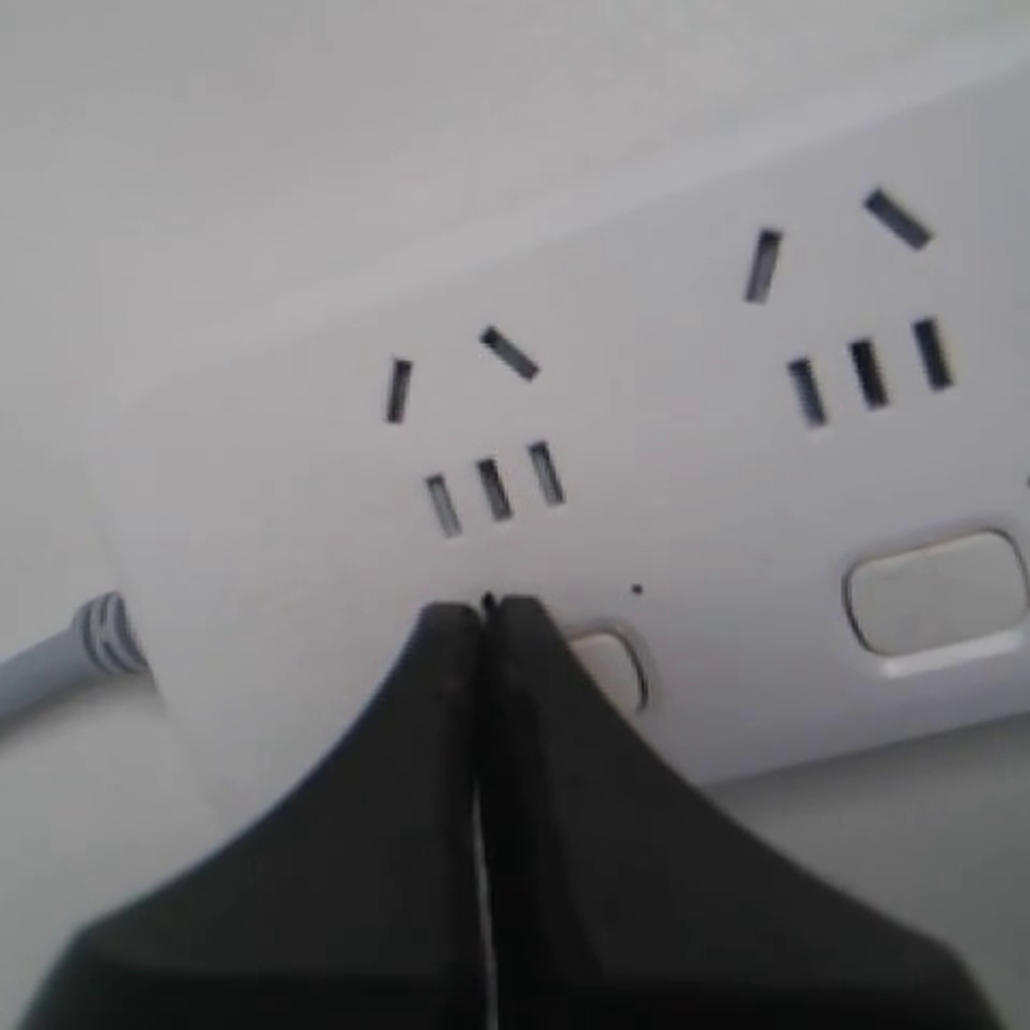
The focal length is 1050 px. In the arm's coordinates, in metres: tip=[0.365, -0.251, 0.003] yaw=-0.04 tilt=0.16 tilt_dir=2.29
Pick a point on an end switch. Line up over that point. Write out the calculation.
End switch: pixel (614, 668)
Going straight down, the gripper lands at: (497, 625)
Gap right in the image ≈ 0.016 m
Gap up in the image ≈ 0.006 m, ignoring height (the point only appears below the landing spot because of the viewpoint)
Image right, in the arm's axes = (cos(yaw), sin(yaw)) = (cos(-0.04), sin(-0.04)) = (0.999, -0.040)
Image up, in the arm's axes = (-sin(yaw), cos(yaw)) = (0.040, 0.999)
Move = gap right * image right + gap up * image up = 0.016 * (0.999, -0.040) + 0.006 * (0.040, 0.999) = (0.016, 0.005) m
Target = tip + move = (0.365, -0.251) + (0.016, 0.005) = (0.381, -0.246) m
Length of the move = sqrt(0.016^2 + 0.005^2) = 0.017 m
Lined up already (within 0.02 m)? 0.017 < 0.02, so yes
